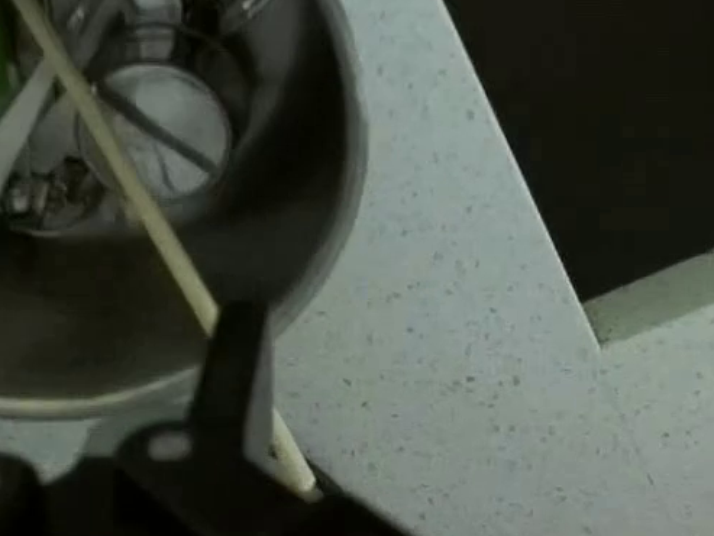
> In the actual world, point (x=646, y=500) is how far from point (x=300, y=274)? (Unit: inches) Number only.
10.1
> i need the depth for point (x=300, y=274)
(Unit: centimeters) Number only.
29.5
